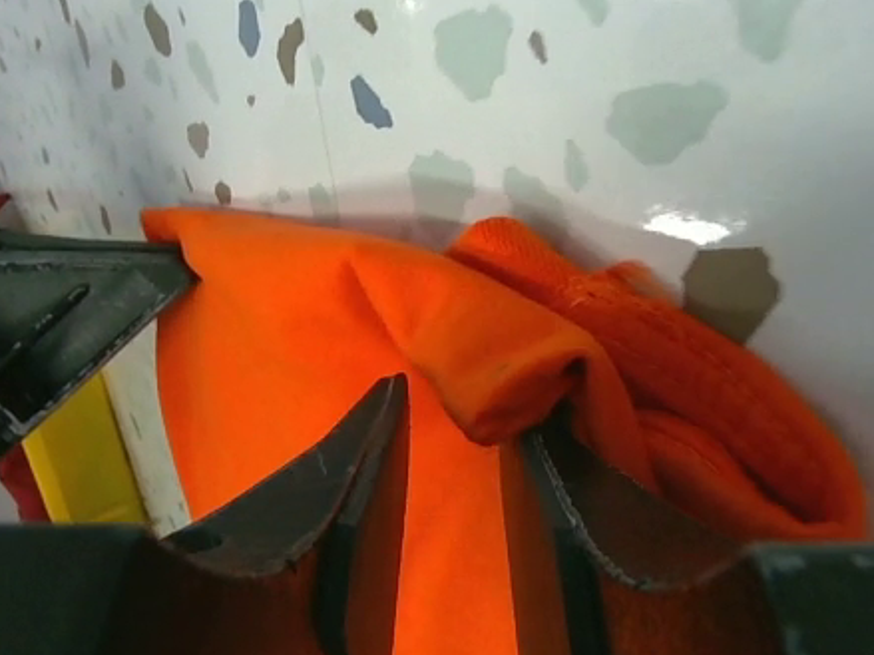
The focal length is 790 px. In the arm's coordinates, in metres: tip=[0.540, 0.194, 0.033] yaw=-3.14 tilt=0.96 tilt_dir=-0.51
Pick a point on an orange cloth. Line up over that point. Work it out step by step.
Orange cloth: pixel (299, 313)
Where the gripper would land: (520, 359)
Gap right in the picture ≈ -0.061 m
Gap up in the picture ≈ -0.009 m, after correcting for the viewing angle (in raw pixels, the point is above the landing spot)
Picture right, in the arm's axes = (cos(yaw), sin(yaw)) = (cos(-3.14), sin(-3.14)) = (-1.000, -0.002)
Picture up, in the arm's axes = (-sin(yaw), cos(yaw)) = (0.002, -1.000)
Move = gap right · picture right + gap up · picture up = -0.061 · (-1.000, -0.002) + (-0.009) · (0.002, -1.000) = (0.061, 0.009) m
New position = tip + move = (0.540, 0.194) + (0.061, 0.009) = (0.601, 0.203) m
Length of the move = √(0.061² + 0.009²) = 0.062 m
Lined up before the move (within 0.02 m)? 0.062 ≥ 0.02, so no
